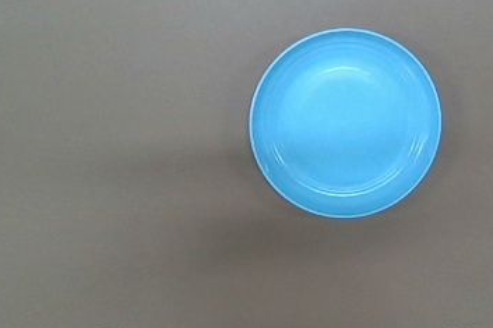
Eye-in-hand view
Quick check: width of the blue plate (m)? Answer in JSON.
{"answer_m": 0.195}

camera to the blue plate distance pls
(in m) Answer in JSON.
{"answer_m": 0.571}

